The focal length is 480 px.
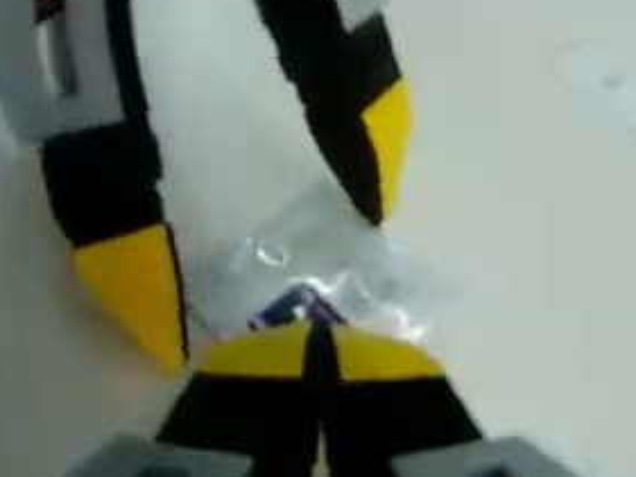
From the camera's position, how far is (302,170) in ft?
0.59

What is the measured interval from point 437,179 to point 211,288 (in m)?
0.10

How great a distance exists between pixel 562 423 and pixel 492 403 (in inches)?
0.96

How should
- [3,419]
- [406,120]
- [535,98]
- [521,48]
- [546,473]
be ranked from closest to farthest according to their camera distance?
[546,473] < [3,419] < [406,120] < [535,98] < [521,48]

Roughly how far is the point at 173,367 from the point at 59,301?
0.04 m

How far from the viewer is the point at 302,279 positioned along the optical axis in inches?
5.91

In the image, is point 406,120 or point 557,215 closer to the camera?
point 406,120

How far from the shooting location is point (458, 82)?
230 millimetres

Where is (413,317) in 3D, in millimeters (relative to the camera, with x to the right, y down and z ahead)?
(29, 25, 144)

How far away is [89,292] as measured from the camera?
0.449 ft

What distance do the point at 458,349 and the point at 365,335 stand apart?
0.140ft

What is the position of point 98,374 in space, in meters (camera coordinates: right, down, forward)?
(-0.061, 0.042, 0.122)

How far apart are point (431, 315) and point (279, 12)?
0.10 meters

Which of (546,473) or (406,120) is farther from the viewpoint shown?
(406,120)

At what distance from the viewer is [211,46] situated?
22.9 cm

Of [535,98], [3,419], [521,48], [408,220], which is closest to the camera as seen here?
[3,419]

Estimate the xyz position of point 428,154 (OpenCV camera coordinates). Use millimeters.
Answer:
(46, -34, 192)

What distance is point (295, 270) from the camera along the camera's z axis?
0.15m

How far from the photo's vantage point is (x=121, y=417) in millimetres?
115

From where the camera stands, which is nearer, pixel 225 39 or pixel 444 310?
pixel 444 310

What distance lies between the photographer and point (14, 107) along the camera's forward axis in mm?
72

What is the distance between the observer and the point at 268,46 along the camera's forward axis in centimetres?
23.3
